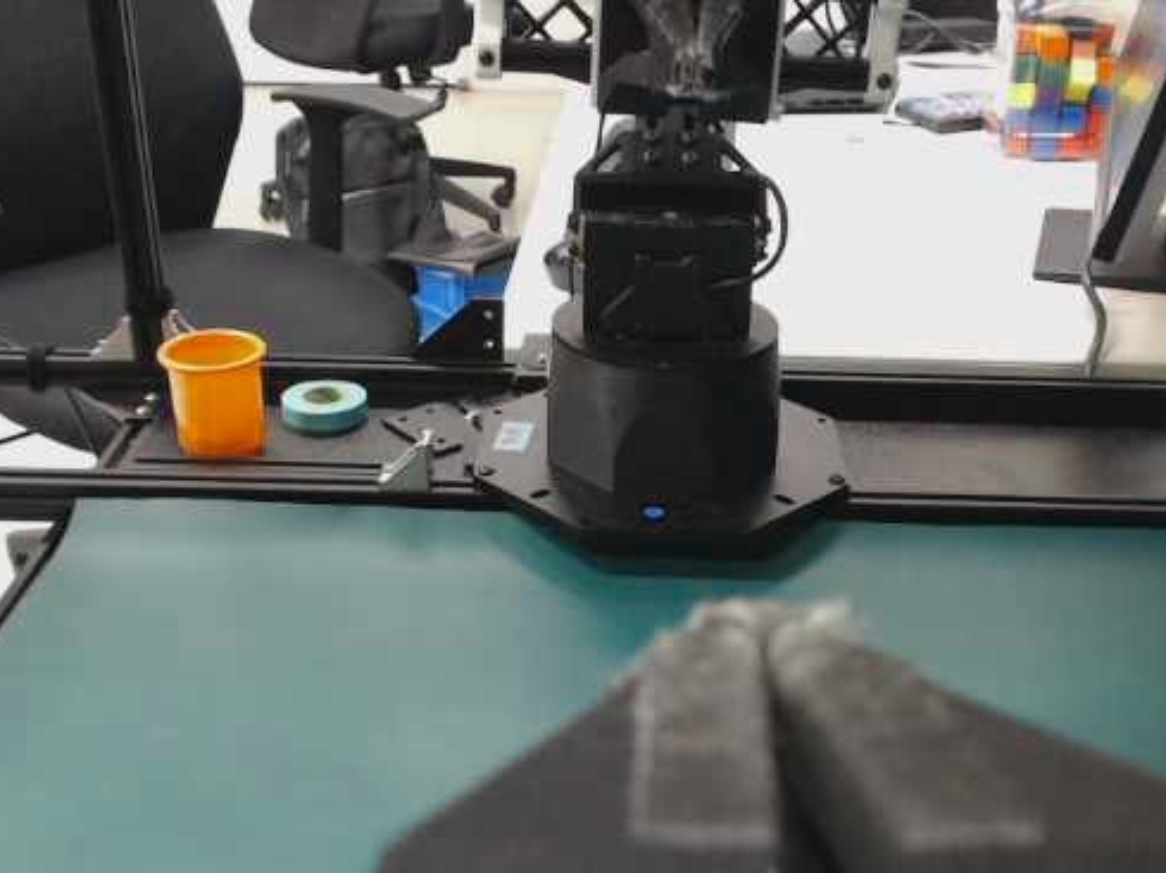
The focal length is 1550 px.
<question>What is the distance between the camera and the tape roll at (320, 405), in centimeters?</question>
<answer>89.9 cm</answer>
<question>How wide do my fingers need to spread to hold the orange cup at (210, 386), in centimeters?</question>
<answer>5.0 cm</answer>
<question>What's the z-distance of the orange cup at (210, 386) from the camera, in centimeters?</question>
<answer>82.5 cm</answer>
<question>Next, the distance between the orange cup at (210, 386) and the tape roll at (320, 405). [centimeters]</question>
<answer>8.6 cm</answer>
